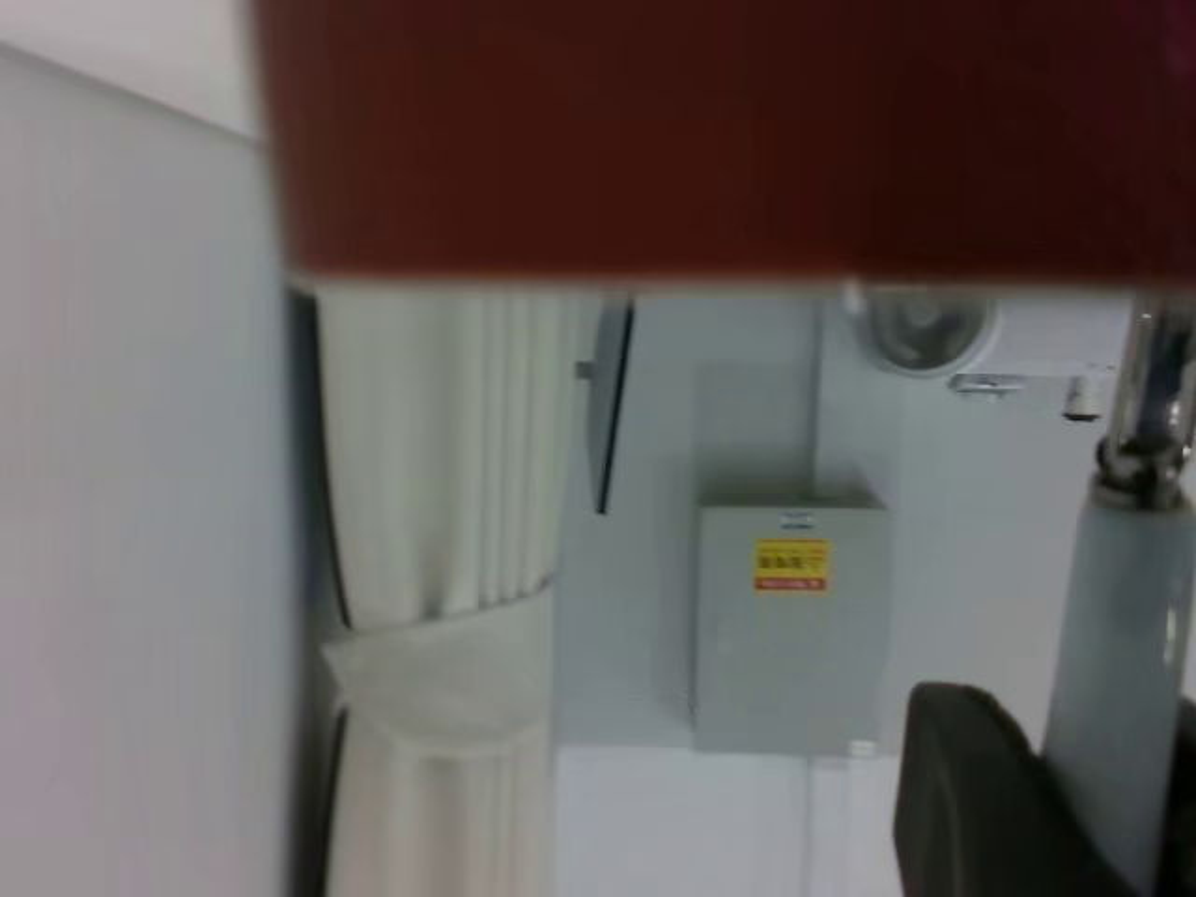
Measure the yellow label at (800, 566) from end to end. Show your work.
Physical span ≈ 19.1 cm
Endpoints: (754, 566), (830, 566)
Span in the image = 830 - 754 = 76 px
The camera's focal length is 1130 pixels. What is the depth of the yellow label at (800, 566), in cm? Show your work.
Distance = focal length * physical span / span in the image = 1130 * 19.1 / 76 = 284.0 cm
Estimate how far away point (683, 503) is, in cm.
294.0
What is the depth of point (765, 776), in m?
2.999
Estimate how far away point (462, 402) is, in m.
0.697
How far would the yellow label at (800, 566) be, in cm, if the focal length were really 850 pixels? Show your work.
Distance = focal length * physical span / span in the image = 850 * 19.1 / 76 = 213.6 cm
